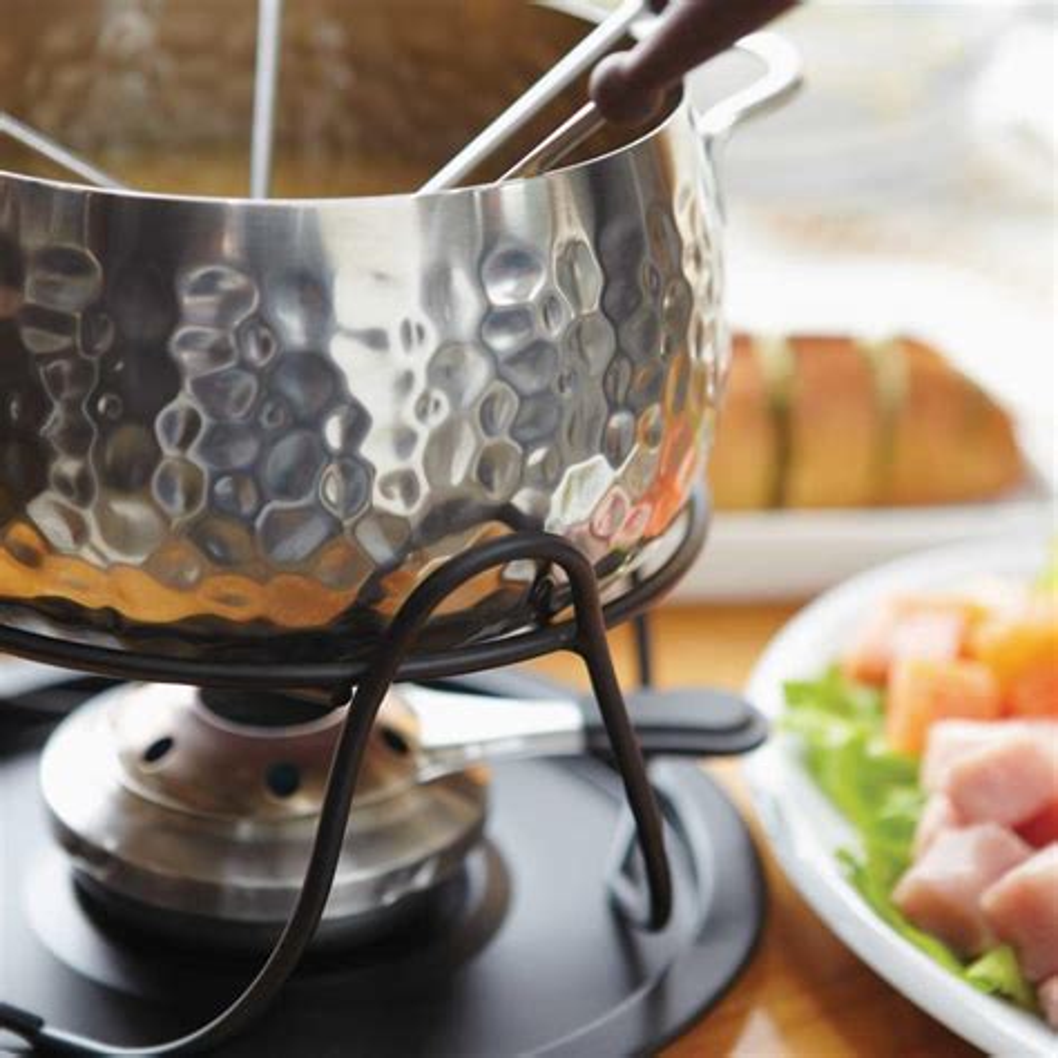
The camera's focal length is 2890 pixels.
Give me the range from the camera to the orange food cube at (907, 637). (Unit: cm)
79.1

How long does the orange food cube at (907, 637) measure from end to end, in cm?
3.9

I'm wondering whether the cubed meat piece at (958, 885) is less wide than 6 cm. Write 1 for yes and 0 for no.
1

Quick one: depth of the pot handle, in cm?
63.9

